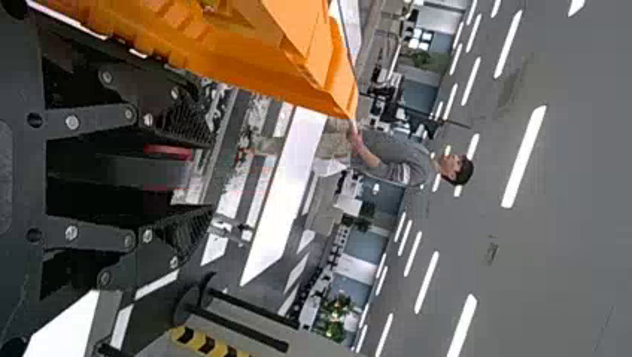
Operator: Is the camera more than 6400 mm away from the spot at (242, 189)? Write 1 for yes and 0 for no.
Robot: 0
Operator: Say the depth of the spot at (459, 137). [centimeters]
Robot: Approximately 757.3 cm
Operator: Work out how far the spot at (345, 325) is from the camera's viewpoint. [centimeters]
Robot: Approximately 1245.2 cm
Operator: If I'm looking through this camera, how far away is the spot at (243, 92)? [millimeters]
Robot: Approximately 2387 mm
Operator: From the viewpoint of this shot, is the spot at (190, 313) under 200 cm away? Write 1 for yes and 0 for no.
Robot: 0
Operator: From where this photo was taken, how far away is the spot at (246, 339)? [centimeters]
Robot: Approximately 253.3 cm
